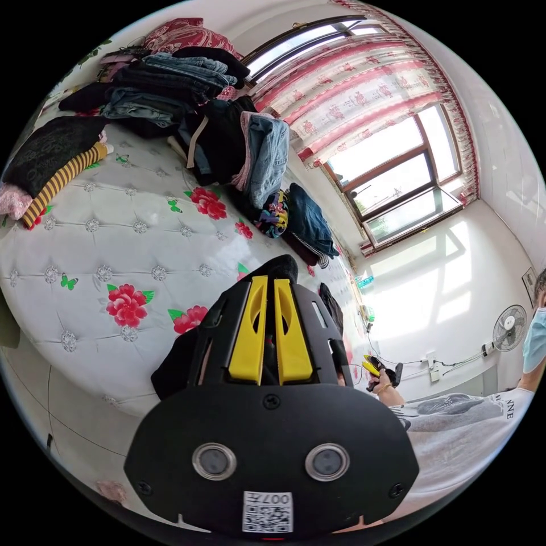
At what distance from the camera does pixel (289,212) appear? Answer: 69.9 centimetres
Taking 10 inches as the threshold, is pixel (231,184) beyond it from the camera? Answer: Yes
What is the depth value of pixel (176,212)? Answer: 38.1 centimetres
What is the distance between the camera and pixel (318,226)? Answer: 75.7 centimetres
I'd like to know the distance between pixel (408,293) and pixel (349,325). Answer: 119.8 centimetres
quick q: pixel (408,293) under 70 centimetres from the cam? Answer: No
